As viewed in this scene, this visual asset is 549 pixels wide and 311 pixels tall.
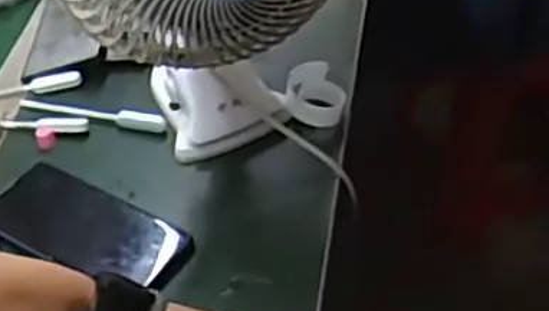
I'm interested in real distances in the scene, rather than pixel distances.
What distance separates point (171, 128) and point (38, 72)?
156mm

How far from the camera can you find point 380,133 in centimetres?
135.4

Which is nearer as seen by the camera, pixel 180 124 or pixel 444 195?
pixel 180 124

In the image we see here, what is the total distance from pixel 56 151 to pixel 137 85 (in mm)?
98

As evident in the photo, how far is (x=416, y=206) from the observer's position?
131.7cm

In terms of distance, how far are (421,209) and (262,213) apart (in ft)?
2.332

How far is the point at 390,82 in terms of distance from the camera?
1.339 m

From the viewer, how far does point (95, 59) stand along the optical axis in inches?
31.55

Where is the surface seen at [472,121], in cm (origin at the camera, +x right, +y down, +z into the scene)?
(29.0, -5.0, 124.3)

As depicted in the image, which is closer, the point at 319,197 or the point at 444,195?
the point at 319,197

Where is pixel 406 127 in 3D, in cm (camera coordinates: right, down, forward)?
(20.6, -4.4, 133.1)

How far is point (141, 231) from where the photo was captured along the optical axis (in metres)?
0.655

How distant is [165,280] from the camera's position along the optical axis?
0.626m

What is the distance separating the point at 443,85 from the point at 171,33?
77.0 centimetres

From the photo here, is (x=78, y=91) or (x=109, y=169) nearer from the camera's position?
(x=109, y=169)

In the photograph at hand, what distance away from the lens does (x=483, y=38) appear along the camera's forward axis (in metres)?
1.212

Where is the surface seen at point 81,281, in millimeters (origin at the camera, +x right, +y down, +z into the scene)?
(-76, 50, 340)

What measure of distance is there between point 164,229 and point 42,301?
324 mm

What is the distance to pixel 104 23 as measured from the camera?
1.798ft

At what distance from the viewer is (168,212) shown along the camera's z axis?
2.210ft

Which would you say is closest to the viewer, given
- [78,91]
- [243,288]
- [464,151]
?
[243,288]

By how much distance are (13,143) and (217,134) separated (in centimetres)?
18.1

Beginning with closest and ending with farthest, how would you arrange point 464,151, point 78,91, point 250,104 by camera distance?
point 250,104 → point 78,91 → point 464,151
